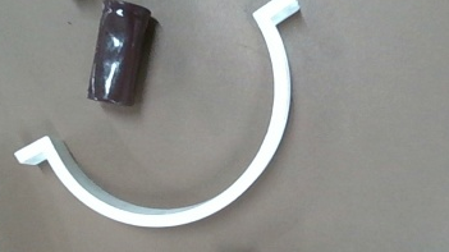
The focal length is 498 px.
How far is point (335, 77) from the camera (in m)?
0.30
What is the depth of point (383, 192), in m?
0.29
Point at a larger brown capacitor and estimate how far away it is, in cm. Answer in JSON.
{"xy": [120, 53], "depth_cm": 29.9}
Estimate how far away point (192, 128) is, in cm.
31.6
